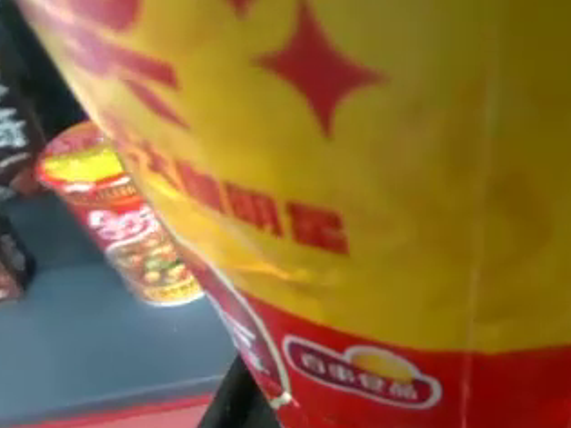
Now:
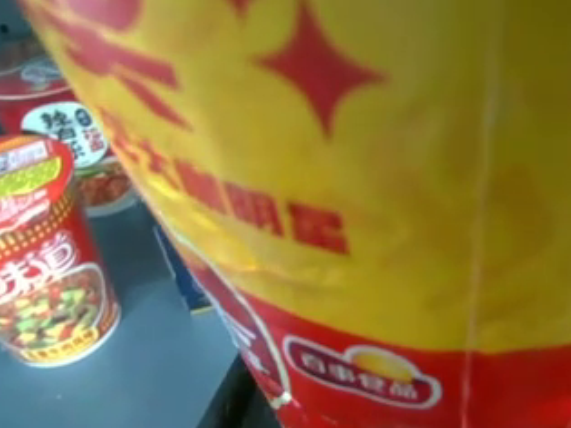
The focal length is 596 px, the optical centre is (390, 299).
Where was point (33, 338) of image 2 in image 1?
[157, 277]
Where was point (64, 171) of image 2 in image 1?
hidden
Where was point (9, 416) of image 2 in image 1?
[134, 343]
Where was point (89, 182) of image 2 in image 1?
hidden
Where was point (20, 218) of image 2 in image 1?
hidden
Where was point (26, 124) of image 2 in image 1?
hidden
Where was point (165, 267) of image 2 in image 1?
hidden
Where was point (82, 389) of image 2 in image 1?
[194, 324]
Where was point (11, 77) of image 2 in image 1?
hidden
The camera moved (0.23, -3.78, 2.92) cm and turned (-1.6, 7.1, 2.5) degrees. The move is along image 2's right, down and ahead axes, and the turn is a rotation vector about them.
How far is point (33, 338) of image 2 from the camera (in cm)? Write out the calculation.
In image 1: (157, 277)
Lens distortion: small
With the camera's turn undone = (157, 277) rotated by (1.6, -7.1, -2.5) degrees = (66, 271)
Parallax in y = 271 - 338 = -67 px
Pixels from centre = 271 - 299 = -28 px
Depth = (focal length * move down - pixels from centre * move ahead) / parallax = (596 * (-3.78) - (-28) * 2.92) / (-67) = (-2252.88 - (-81.76)) / (-67) = -2171.12 / (-67) = 32.4 cm
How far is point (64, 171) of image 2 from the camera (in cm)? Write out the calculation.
In image 1: hidden, so can't triangulate
Depth: about 29.0 cm
